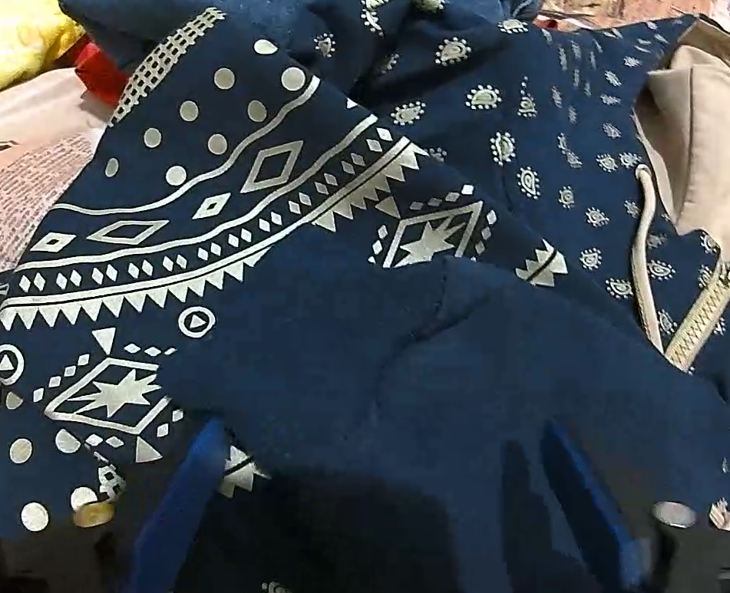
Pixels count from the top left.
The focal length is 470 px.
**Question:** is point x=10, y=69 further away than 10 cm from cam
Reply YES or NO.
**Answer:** YES.

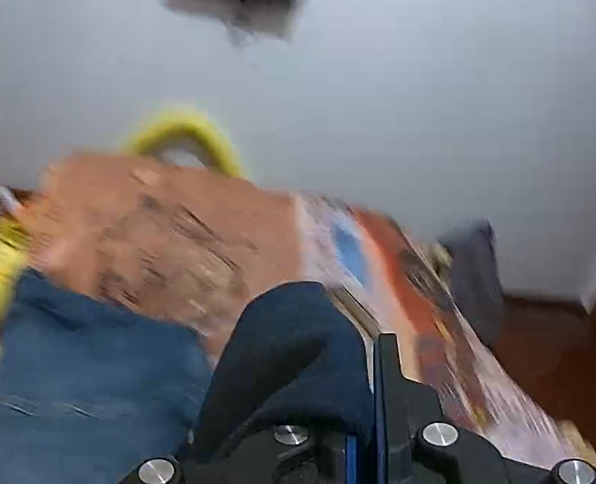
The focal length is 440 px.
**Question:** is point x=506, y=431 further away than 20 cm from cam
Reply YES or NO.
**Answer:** YES.

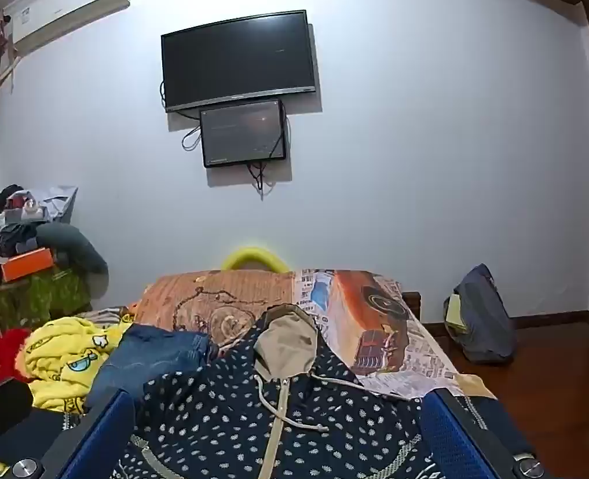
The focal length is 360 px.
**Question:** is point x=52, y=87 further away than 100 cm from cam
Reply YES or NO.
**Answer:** YES.

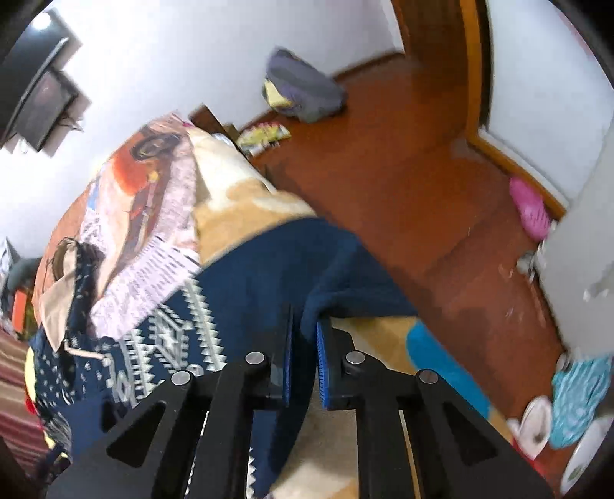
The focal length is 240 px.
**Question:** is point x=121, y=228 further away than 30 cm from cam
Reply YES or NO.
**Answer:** YES.

